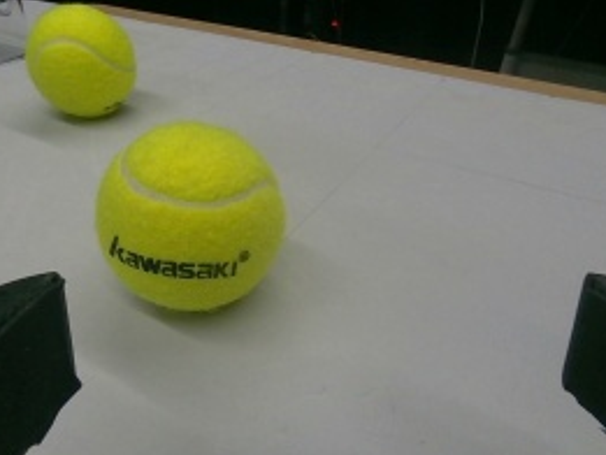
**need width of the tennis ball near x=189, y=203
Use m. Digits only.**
0.060

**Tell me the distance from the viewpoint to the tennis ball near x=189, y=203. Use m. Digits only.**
0.155

